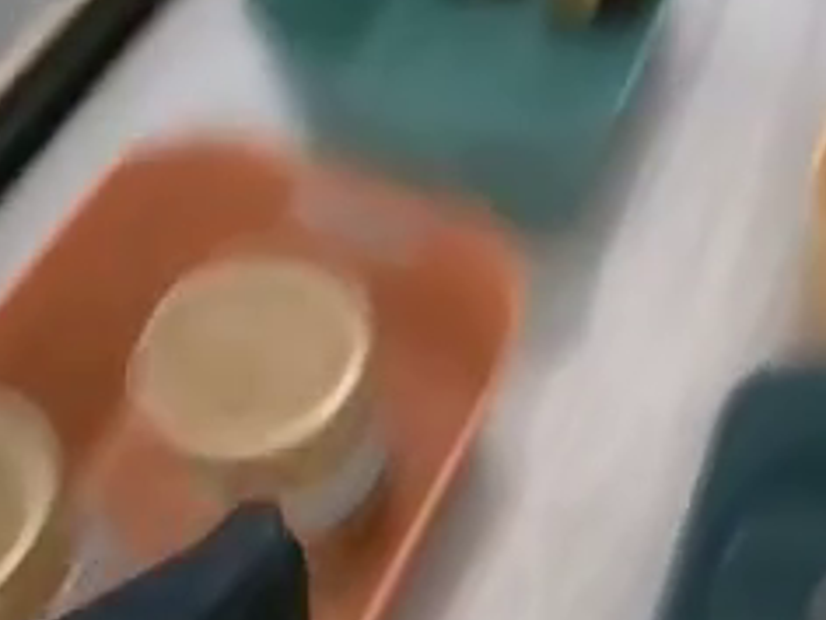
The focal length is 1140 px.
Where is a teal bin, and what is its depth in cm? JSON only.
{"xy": [495, 75], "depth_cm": 49.7}
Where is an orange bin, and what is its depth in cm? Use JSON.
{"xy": [208, 197], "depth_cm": 38.1}
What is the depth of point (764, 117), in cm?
49.8
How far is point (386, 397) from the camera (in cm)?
40.9
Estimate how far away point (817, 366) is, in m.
0.333
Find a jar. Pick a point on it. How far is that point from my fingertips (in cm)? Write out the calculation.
Where the fingertips would meet: at (661, 563), depth ~ 11.0 cm
Jar: at (253, 355), depth ~ 29.1 cm
Forward = object depth - fingertip depth = 29.1 - 11.0 = 18.1 cm
Right of the fingertips ~ -8.8 cm
Down from the fingertips ~ -2.1 cm
Total distance = sqrt(forward**2 + right**2 + down**2) = sqrt(18.1**2 + (-8.8)**2 + (-2.1)**2) = 20.2 cm
